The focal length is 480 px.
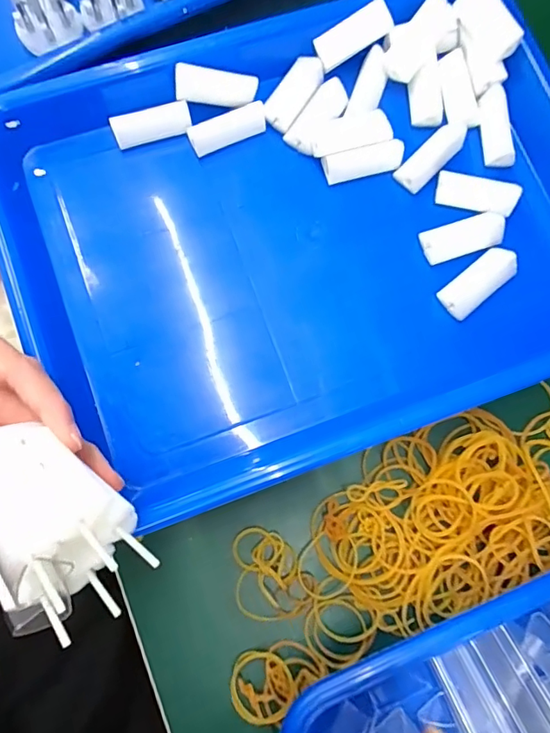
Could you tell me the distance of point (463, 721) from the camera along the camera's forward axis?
0.761 feet

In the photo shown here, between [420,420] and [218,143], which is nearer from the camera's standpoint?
[420,420]

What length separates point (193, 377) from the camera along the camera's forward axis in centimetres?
26.5

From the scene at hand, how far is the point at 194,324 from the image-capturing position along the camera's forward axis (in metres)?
0.269

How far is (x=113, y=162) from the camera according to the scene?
0.949 ft

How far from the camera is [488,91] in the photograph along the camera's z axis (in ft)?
0.965

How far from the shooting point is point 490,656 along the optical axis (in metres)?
0.247

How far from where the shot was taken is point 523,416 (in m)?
0.279

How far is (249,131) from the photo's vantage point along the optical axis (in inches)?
11.43

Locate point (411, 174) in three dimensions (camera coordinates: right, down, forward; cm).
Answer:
(8.1, -11.4, 28.5)

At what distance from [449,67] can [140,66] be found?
18.9 cm

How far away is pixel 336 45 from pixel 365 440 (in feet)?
0.782

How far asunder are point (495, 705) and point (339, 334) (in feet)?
0.665

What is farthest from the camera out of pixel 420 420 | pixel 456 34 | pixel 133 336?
pixel 456 34

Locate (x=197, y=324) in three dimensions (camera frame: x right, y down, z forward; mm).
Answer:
(-44, -24, 269)

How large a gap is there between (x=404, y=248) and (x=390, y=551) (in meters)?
0.171

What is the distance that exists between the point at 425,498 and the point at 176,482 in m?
0.132

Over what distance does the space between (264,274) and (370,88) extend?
134 millimetres

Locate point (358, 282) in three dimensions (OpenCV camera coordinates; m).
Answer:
(0.049, -0.049, 0.282)

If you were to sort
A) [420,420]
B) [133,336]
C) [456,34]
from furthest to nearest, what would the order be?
1. [456,34]
2. [133,336]
3. [420,420]

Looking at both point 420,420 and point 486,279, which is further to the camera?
point 486,279

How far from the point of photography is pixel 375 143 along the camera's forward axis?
0.935 feet
